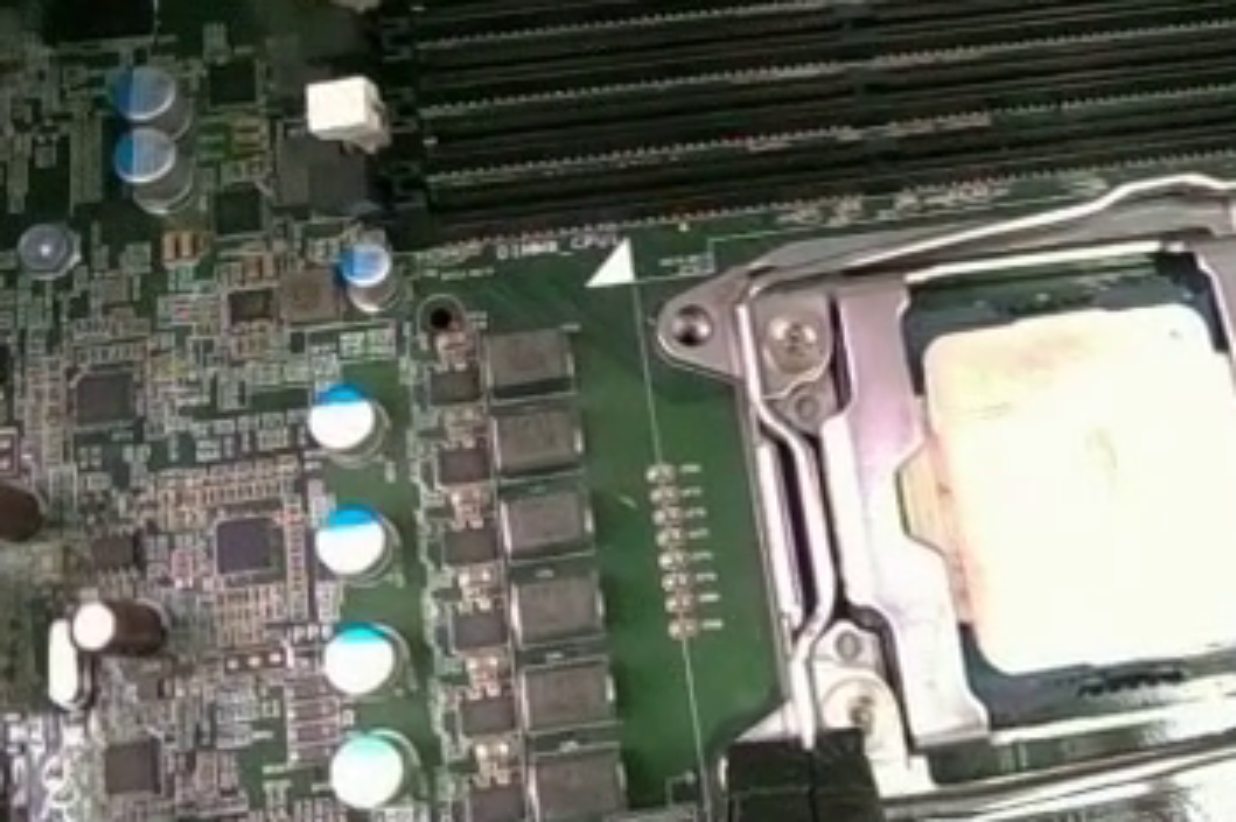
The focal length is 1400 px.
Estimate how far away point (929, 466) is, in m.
0.173
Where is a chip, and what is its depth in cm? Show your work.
Location: (537, 442)
Opposite edges: (496, 446), (579, 434)
Size in the image = √((579 - 496)² + (446 - 434)²) = 84 px
True size ≈ 1.0 cm
Distance = focal length × true size / size in the image = 1400 × 1.0 / 84 = 16.7 cm
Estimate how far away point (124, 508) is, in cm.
17.1
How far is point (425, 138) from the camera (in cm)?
18.6
